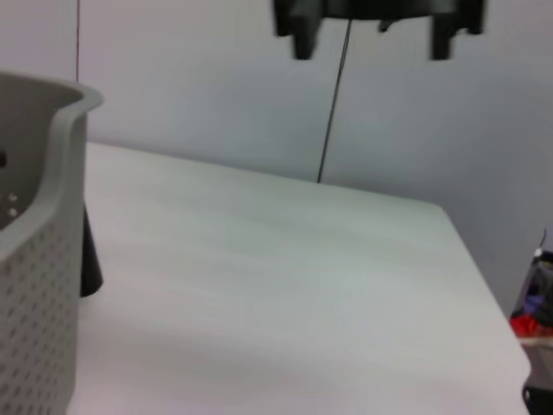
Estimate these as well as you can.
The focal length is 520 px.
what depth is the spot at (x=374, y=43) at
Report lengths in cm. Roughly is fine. 75 cm.
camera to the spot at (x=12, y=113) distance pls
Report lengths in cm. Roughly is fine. 30 cm.
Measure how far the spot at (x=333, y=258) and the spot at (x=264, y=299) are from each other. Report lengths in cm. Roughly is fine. 13 cm.
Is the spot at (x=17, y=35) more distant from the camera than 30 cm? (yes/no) Yes.
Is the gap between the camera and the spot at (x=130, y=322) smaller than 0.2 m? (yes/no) No.
